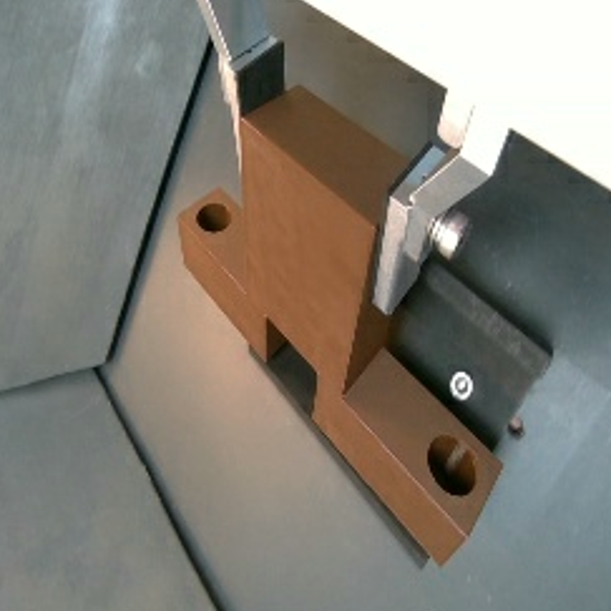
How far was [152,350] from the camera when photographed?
0.325 meters

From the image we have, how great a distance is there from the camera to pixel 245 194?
15.6 centimetres

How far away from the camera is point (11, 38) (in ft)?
0.888

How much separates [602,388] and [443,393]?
0.209 feet

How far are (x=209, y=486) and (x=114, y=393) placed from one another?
13.0 centimetres

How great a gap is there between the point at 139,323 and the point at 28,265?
0.094 m

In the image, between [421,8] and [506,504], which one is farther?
[506,504]

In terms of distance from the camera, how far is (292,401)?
20.4cm

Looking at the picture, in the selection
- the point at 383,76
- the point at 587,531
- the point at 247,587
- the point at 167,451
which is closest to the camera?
the point at 587,531

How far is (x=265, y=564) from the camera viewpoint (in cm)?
25.9

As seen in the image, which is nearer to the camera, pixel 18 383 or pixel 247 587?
pixel 247 587

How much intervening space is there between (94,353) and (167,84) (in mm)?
186

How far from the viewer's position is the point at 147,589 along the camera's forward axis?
10.97 inches

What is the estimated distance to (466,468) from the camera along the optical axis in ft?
0.533

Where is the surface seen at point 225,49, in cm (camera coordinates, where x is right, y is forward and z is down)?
(-2.7, 12.9, -6.4)

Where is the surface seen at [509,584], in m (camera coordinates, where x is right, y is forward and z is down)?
(0.094, 0.182, 0.097)

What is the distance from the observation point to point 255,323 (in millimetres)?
196

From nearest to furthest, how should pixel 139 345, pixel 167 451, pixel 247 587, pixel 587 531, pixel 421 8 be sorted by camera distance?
pixel 421 8 → pixel 587 531 → pixel 247 587 → pixel 167 451 → pixel 139 345

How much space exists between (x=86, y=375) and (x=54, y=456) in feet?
0.194

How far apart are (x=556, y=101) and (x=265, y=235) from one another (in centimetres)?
11.0

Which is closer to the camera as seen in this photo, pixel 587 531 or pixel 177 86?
pixel 587 531

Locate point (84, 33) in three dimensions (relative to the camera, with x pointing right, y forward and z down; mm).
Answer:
(-158, 274, -145)

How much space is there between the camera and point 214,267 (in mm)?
206
